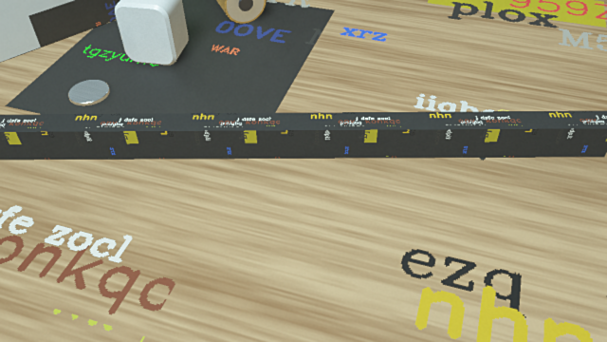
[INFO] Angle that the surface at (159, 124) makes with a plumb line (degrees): 90 degrees
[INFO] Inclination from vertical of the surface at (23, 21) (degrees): 0 degrees
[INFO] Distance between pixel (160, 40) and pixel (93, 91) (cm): 4 cm
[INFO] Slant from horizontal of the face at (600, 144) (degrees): 90 degrees
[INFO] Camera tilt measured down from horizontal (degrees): 44 degrees
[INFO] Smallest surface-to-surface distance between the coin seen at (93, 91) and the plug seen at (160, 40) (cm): 2 cm
